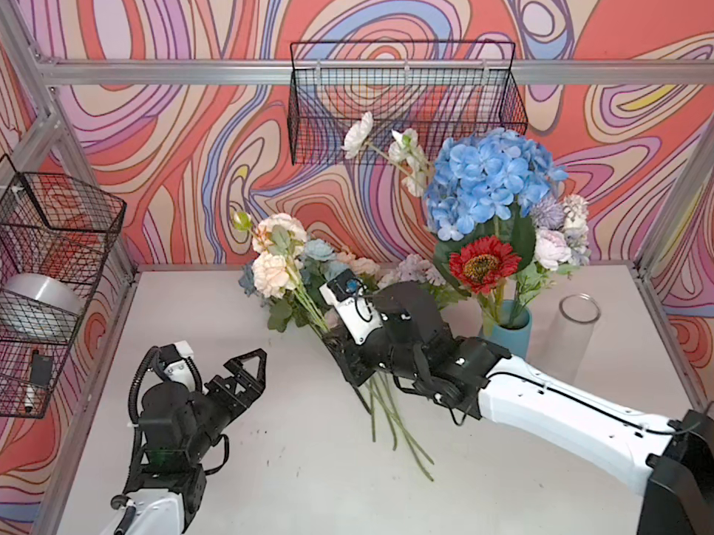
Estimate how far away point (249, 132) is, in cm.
103.6
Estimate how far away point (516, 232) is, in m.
0.78
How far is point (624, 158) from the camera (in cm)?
108.6
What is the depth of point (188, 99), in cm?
98.3
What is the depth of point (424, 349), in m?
0.61
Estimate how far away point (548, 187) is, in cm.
68.4
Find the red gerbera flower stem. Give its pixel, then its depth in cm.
(484, 266), 76.6 cm
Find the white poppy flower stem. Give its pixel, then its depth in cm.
(403, 152), 80.6 cm
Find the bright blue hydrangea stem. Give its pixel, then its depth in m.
(483, 174), 0.673 m
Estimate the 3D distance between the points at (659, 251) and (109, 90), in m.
1.19
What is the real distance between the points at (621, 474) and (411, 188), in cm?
51.3
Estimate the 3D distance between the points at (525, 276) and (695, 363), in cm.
55.5
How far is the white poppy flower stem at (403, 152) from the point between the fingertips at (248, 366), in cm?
40.5
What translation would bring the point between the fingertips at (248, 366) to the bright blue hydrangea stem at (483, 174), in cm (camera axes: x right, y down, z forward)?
33.0, -25.4, -18.4
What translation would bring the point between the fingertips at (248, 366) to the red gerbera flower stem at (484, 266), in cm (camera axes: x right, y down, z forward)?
35.3, -14.9, -9.1
